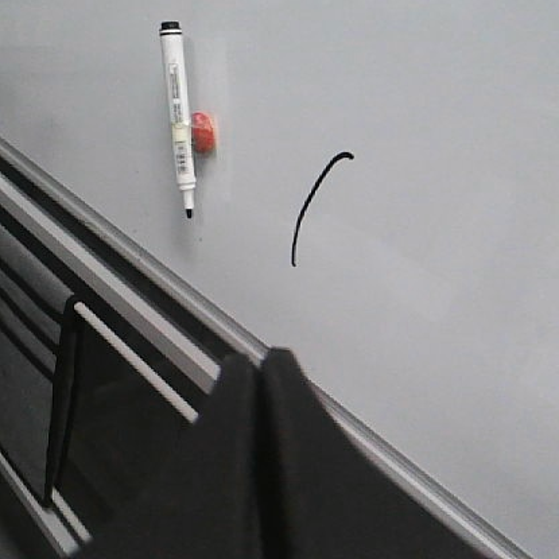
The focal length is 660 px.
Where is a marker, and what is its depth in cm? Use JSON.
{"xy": [171, 34], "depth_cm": 44.1}
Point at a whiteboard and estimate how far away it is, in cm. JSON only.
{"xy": [482, 297], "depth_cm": 33.8}
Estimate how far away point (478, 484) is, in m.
0.359
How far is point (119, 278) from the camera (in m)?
0.589
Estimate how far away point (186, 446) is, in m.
0.082
